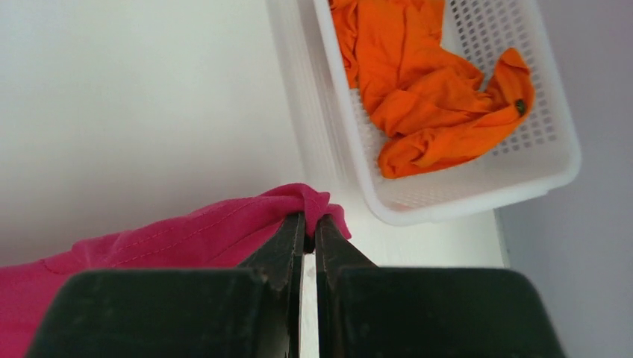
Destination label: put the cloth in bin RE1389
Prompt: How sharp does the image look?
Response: Somewhat soft and slightly blurry.

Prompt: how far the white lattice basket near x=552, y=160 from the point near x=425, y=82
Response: 169 mm

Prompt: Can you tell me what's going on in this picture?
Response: A dark two-fingered gripper is at a bright pink cloth on a white surface, next to a white perforated basket with orange fabric inside.

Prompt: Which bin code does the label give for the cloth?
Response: The label gives bin RE1389.

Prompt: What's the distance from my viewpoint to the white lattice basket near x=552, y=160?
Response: 362 mm

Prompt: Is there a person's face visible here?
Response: No, there is no face in view.

